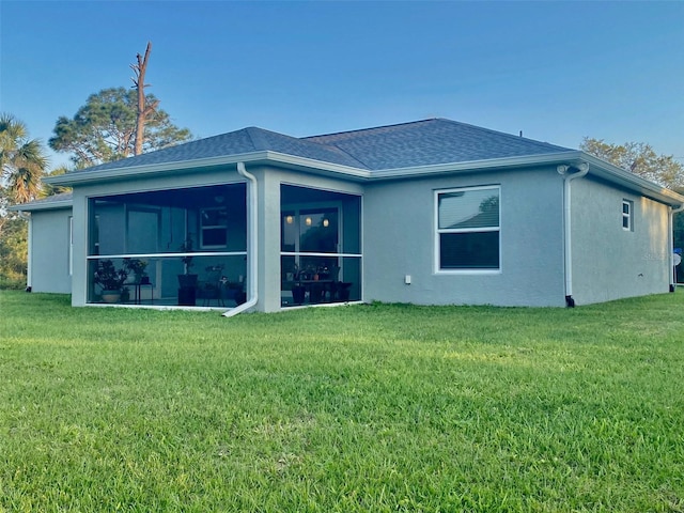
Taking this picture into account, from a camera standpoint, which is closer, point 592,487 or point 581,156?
point 592,487

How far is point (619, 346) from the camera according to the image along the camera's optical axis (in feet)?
18.4

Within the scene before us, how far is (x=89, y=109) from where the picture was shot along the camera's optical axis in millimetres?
30422

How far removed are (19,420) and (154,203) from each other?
10646 mm

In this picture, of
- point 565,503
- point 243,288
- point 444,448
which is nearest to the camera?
point 565,503

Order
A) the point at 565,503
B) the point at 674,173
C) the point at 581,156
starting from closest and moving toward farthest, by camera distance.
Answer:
the point at 565,503 → the point at 581,156 → the point at 674,173

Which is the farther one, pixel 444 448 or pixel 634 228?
pixel 634 228

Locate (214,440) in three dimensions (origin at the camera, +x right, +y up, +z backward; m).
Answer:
(-0.65, -0.93, -2.94)

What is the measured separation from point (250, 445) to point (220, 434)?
0.24m

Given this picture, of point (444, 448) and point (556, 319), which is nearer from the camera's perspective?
point (444, 448)

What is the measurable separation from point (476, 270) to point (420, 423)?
7532 mm

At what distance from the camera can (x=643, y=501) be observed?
225 cm

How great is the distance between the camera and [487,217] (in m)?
10.3

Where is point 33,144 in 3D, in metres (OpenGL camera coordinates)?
(-10.76, 3.90, -20.25)

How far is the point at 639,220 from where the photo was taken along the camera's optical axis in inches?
549

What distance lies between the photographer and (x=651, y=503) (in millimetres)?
2238

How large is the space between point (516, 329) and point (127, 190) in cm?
761

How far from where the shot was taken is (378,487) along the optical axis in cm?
238

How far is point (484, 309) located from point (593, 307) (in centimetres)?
192

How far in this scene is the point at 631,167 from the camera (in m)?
34.2

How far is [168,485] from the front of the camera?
95.2 inches

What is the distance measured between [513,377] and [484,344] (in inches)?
61.0

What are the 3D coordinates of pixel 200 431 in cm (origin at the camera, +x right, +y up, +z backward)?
(-76, -93, -310)
